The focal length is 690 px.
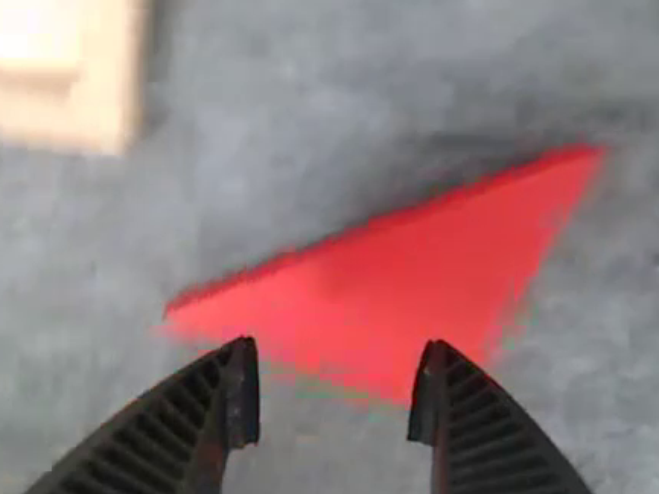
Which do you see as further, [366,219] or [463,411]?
[366,219]

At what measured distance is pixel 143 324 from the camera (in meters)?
0.161

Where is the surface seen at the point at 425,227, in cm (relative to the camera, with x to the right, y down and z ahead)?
(2.0, -0.4, 14.8)

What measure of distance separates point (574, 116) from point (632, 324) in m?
0.053

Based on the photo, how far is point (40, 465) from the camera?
0.177 meters

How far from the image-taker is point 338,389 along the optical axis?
170 mm

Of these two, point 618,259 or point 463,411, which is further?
point 618,259

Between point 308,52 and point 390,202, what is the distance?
0.120 feet

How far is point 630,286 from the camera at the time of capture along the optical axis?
0.161 meters

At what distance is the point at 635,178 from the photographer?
150 mm

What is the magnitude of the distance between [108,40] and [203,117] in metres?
0.025

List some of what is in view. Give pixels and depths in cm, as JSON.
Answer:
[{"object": "red triangle", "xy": [394, 285], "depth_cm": 15.5}]

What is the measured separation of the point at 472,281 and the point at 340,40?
0.196ft

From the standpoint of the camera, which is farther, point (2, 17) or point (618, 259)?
point (618, 259)

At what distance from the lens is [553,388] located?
17.1 cm

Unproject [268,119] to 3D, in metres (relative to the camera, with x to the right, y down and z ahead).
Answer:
(-0.013, -0.027, 0.143)

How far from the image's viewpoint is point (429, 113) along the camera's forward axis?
0.143 m

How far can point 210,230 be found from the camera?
0.498 feet
